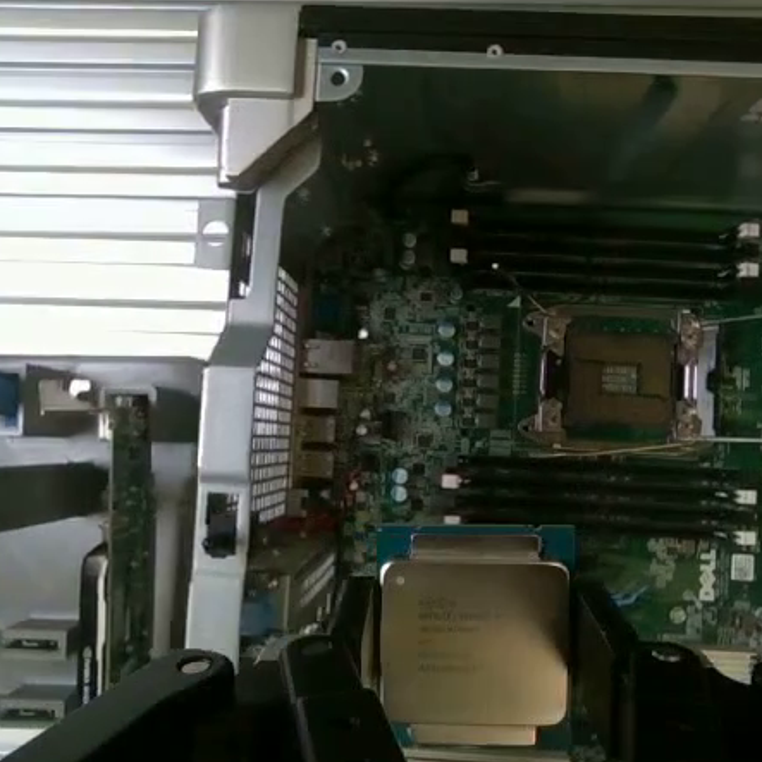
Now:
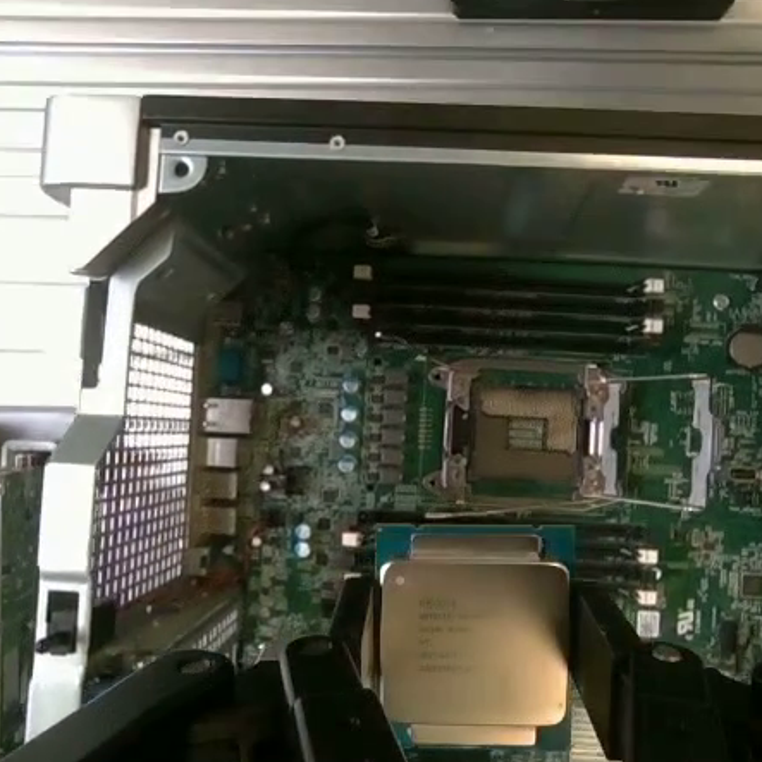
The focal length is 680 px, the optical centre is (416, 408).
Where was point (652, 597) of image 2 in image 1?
[752, 538]
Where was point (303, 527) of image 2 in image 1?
[400, 471]
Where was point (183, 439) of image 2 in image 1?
[291, 375]
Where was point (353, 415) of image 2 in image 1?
[449, 360]
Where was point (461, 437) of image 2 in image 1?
[556, 382]
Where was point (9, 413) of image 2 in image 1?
[96, 364]
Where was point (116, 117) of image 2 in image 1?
[274, 27]
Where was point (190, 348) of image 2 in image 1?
[295, 287]
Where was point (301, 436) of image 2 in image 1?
[395, 381]
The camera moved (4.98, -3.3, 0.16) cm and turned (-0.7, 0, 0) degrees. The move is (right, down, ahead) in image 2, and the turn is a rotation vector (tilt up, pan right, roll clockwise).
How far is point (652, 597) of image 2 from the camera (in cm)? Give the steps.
In image 1: (752, 538)
Lens distortion: small
With the camera's turn undone = (752, 538) rotated by (0.7, 0, 0) degrees = (751, 529)
Parallax in x = 751 − 652 = 99 px
Pixels from centre = 751 − 416 = 335 px
Depth = (focal length × move right − pixels from centre × move ahead) / parallax = (680 × 4.98 − 335 × 0.16) / 99 = (3386.4 − 53.6) / 99 = 3332.8 / 99 = 33.7 cm
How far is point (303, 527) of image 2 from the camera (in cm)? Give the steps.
In image 1: (400, 471)
Lens distortion: small
With the camera's turn undone = (400, 471) rotated by (0.7, 0, 0) degrees = (400, 463)
Parallax in x = 400 − 303 = 97 px
Pixels from centre = 400 − 416 = -16 px
Depth = (focal length × move right − pixels from centre × move ahead) / parallax = (680 × 4.98 − (-16) × 0.16) / 97 = (3386.4 − (-2.56)) / 97 = 3388.96 / 97 = 34.9 cm
